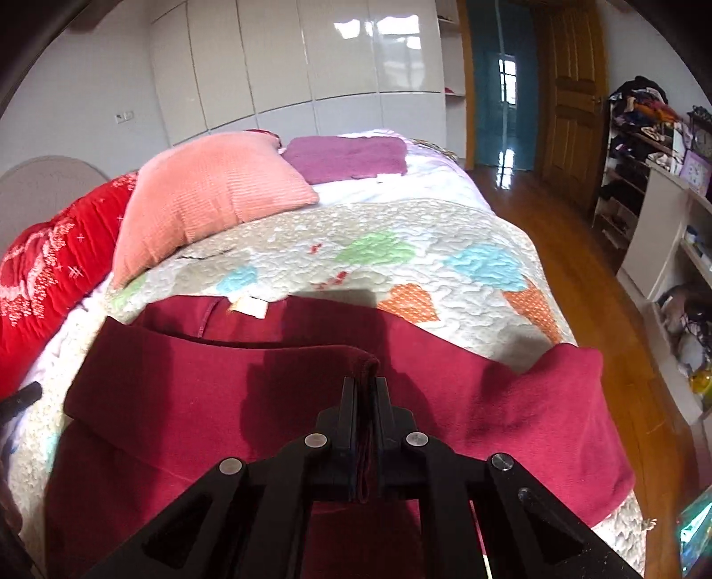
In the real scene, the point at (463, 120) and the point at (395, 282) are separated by 241 cm, point to point.
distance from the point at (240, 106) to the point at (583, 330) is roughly 239 cm
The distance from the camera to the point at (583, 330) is 82 cm.
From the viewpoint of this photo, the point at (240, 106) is 139 cm away.
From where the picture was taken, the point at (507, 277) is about 27 cm away.
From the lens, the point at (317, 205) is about 47 cm away.
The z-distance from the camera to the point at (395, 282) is 28 cm.
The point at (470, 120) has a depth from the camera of 184 cm.
